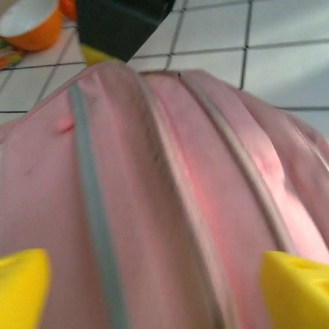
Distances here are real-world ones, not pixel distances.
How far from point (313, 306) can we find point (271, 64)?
1.029 feet

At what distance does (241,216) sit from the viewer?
131 millimetres

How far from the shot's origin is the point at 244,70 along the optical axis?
13.10 inches

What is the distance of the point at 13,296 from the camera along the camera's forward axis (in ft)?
0.229

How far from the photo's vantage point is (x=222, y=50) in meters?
0.360

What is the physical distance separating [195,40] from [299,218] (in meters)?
0.316

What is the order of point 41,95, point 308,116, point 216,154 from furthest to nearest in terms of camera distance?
point 41,95 > point 308,116 > point 216,154

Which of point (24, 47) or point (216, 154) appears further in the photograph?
point (24, 47)

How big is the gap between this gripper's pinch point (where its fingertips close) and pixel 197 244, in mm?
32

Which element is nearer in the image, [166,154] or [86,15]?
[166,154]

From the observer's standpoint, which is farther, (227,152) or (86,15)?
(86,15)

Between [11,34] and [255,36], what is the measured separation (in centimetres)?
40.2

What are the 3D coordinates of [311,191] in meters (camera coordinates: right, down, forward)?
(0.083, 0.015, 0.157)

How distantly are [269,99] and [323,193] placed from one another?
0.173 metres

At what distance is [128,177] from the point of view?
0.145m

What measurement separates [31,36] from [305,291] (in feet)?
1.643

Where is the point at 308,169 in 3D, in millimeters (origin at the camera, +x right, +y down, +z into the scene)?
(84, 3, 163)

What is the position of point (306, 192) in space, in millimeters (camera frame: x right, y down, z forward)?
(80, 16, 158)

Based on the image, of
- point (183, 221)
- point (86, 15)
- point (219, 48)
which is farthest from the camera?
point (219, 48)

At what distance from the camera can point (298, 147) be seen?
6.72 inches

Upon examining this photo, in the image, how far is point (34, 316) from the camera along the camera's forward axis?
0.083m

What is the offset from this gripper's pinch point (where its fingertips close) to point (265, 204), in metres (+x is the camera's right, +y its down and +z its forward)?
(0.053, -0.016, 0.040)

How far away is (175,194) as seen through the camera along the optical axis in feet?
0.432

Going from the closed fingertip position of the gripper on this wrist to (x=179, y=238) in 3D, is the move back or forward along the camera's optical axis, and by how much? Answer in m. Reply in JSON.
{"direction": "forward", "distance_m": 0.029}

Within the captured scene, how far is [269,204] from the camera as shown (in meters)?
0.134

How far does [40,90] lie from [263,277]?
43.2cm

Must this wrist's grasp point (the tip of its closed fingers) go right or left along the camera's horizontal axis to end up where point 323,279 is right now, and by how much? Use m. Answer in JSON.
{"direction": "right", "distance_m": 0.046}
